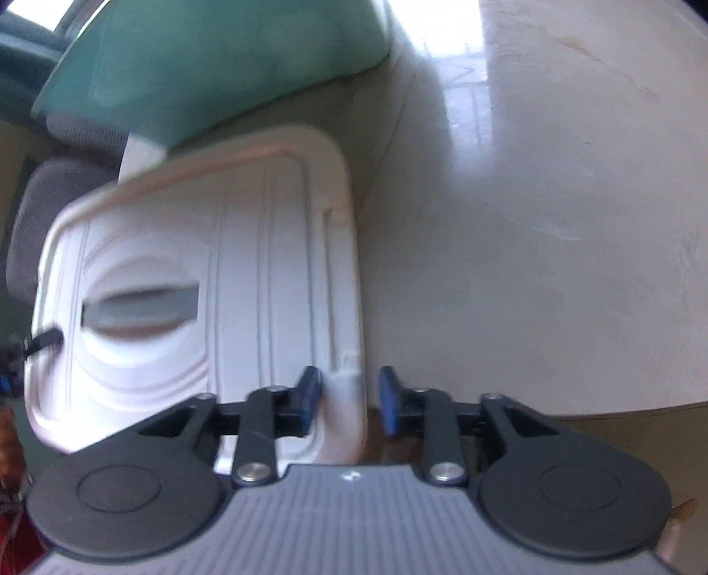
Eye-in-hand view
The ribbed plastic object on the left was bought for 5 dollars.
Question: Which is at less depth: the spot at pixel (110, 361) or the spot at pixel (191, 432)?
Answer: The spot at pixel (191, 432)

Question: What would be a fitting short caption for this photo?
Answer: Gripper by a plastic object

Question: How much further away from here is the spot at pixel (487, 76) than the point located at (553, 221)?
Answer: 0.030 meters

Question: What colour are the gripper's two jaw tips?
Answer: The jaw tips are blue.

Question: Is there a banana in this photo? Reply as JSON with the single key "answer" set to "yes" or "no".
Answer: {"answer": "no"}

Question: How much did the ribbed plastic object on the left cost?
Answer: It cost 5 dollars.

